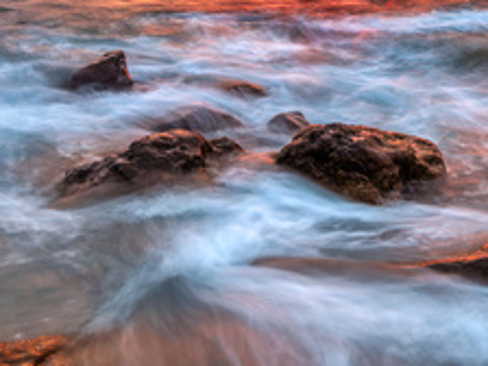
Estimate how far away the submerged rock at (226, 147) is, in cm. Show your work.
Edge pixels: (213, 151), (243, 147)
True size: about 31.5 cm
Size in pixels = sqrt((243 - 213)^2 + (151 - 147)^2) = 30 px
Focal length: about 540 px
Distance = focal length * true size / size in pixels = 540 * 31.5 / 30 = 567.0 cm
